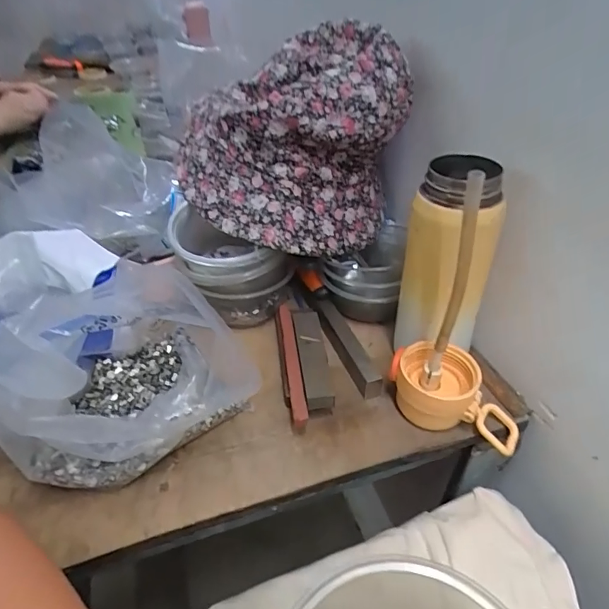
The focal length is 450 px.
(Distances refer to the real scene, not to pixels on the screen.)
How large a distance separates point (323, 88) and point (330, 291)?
0.191 m

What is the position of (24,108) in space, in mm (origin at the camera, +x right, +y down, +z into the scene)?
(-553, -387, 896)

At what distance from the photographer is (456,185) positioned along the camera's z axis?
32.0 centimetres

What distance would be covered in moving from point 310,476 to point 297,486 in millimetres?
13

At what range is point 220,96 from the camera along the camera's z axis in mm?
482

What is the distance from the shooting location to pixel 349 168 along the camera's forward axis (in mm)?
449

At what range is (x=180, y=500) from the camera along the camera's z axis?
1.110ft

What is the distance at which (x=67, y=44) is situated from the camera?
5.057ft

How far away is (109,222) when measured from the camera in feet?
1.366

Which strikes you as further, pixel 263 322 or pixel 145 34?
pixel 145 34

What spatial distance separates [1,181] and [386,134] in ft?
1.147

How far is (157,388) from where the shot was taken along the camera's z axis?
39.3cm

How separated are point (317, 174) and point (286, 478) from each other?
0.867 feet

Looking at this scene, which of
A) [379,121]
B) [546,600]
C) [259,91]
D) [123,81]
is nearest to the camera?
[546,600]

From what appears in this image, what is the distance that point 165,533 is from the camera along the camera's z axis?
32.2 cm

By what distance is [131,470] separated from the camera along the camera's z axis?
337 millimetres

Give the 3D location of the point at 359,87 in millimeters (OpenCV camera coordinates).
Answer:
(46, -180, 377)

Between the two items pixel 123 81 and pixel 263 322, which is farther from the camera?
pixel 123 81

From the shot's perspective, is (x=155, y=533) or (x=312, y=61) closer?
(x=155, y=533)

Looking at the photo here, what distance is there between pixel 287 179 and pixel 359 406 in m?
0.214

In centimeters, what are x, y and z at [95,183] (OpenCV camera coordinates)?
(-20.5, -11.9, 44.6)

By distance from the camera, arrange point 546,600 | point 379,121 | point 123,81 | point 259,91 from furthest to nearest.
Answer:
1. point 123,81
2. point 259,91
3. point 379,121
4. point 546,600

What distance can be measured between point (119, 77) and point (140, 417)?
1.205 metres
